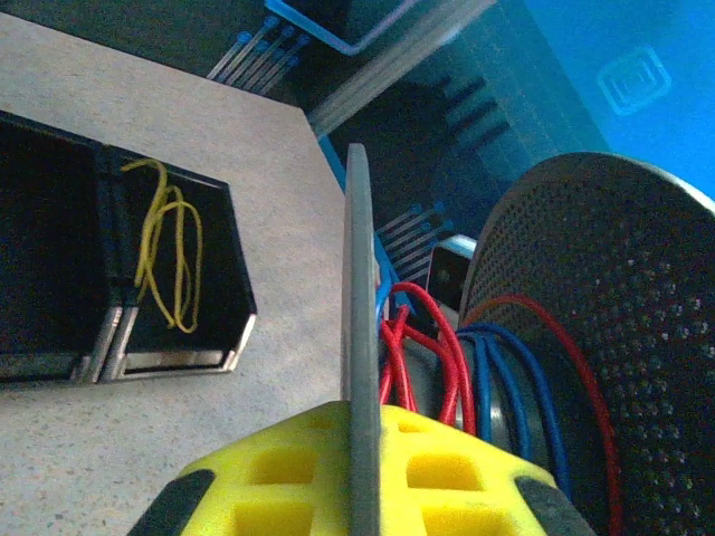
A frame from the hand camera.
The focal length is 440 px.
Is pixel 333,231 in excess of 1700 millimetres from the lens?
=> nope
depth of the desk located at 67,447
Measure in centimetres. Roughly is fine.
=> 30 centimetres
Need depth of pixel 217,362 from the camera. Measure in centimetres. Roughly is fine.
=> 39 centimetres
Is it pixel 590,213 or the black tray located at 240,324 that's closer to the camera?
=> pixel 590,213
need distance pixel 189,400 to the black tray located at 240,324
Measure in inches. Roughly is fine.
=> 3 inches
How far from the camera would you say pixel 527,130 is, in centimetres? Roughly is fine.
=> 71 centimetres
